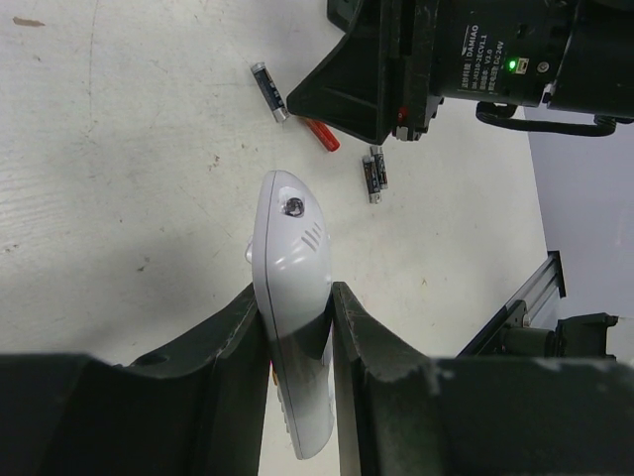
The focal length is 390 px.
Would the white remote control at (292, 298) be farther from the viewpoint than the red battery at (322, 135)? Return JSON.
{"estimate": false}

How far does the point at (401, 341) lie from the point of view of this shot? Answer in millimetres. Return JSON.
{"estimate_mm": 87}

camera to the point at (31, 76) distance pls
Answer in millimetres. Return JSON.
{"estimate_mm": 186}

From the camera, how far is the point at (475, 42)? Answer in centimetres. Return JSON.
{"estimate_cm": 18.6}

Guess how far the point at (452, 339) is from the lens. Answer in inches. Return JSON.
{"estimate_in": 17.8}

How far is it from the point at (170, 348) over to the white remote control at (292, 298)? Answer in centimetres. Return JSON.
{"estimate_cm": 3.4}

